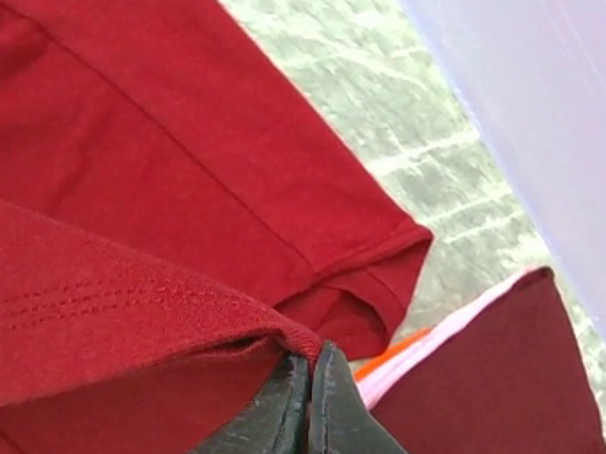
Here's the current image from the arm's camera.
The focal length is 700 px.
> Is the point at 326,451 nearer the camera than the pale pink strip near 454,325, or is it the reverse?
the point at 326,451
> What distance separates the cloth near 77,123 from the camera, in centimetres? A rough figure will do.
around 35 cm
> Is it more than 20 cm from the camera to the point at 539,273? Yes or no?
yes
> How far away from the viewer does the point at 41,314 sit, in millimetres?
around 174 mm
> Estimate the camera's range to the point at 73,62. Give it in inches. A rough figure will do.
around 14 in
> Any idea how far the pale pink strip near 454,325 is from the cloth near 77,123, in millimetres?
around 224 mm
